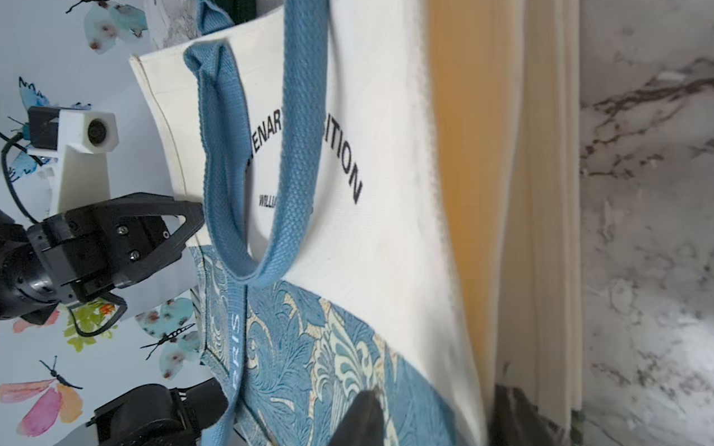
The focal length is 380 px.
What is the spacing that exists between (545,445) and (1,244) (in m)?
0.41

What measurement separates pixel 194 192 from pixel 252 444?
24.4cm

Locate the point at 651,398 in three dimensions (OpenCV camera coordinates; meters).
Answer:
(0.094, 0.052, 0.107)

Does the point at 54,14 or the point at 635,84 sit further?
the point at 54,14

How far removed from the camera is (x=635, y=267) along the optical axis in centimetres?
10.2

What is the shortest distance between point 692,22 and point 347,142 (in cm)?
11.0

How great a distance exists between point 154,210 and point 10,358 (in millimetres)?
561

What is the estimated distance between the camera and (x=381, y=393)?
16.7cm

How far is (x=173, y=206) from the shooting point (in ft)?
1.08

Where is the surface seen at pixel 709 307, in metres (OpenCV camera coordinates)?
(0.097, 0.022, 0.088)

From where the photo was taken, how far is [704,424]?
0.10 metres

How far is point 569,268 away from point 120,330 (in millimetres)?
819

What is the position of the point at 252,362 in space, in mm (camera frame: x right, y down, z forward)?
(-88, 116, 369)

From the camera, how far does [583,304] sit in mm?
120

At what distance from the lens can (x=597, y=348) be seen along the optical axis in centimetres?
11.9

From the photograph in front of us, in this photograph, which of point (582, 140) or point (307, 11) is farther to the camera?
point (307, 11)

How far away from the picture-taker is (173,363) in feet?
2.68

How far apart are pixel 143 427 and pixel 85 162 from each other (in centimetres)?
28.0

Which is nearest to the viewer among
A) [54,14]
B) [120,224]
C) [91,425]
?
[120,224]

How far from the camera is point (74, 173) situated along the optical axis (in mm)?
344

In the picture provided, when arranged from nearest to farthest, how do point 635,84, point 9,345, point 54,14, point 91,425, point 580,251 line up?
point 635,84
point 580,251
point 91,425
point 54,14
point 9,345

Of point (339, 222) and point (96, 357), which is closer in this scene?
point (339, 222)

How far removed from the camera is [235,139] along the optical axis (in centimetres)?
28.3
